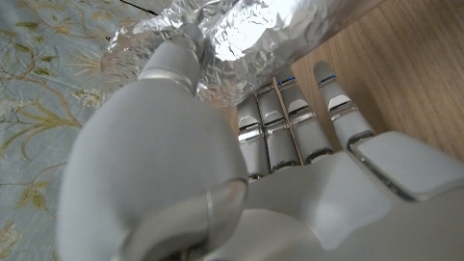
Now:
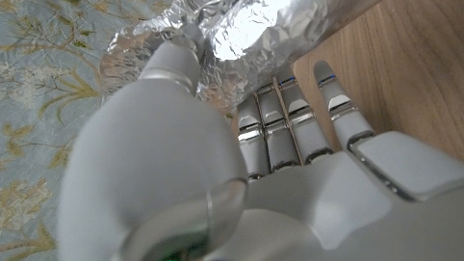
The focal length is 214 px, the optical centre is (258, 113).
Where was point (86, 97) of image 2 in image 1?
[53, 128]
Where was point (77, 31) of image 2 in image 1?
[38, 57]
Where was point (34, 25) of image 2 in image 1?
out of view
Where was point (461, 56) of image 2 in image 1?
[400, 60]
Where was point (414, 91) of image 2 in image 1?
[365, 94]
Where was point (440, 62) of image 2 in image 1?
[384, 66]
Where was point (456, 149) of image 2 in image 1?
hidden
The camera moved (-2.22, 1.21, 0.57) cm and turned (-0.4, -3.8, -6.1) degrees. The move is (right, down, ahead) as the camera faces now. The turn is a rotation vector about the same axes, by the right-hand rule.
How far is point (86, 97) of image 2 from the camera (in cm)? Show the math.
Match in image 1: (53, 128)
Lens distortion: small
With the camera's turn undone = (53, 128) rotated by (0.4, 3.8, 6.1) degrees = (78, 106)
Shift in y = 106 − 97 = 9 px, too small to triangulate
Depth by eye ≈ 48.8 cm
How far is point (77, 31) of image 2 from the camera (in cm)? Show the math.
Match in image 1: (38, 57)
Lens distortion: small, but non-square pixels can throw off triangulation
Depth by eye ≈ 56.9 cm
